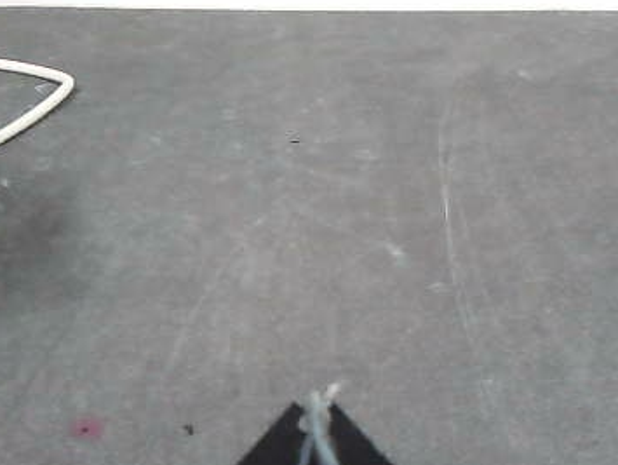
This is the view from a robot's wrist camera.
| camera-to-spot at [284, 6] distance | 74 centimeters. |
| the spot at [256, 397] distance to camera | 30 centimeters. |
| the spot at [173, 169] vs the spot at [214, 260] depth delta | 8 centimeters. |
| lens-to-spot at [488, 11] distance | 76 centimeters. |
| the spot at [364, 314] distance from viewpoint | 35 centimeters. |
| the spot at [390, 389] depth | 31 centimeters. |
| the spot at [488, 11] / the spot at [173, 169] distance | 43 centimeters. |
| real distance the spot at [214, 260] to the spot at [256, 397] | 10 centimeters. |
